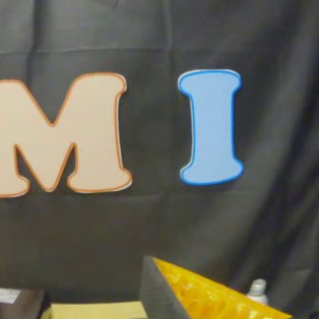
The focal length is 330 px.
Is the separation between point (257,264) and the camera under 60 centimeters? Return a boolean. False
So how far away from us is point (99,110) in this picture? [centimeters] 73.4
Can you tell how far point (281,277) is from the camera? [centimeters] 90.7
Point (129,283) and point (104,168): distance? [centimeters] 34.8
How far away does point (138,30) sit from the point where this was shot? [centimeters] 73.9
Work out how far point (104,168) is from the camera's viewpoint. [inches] 29.6
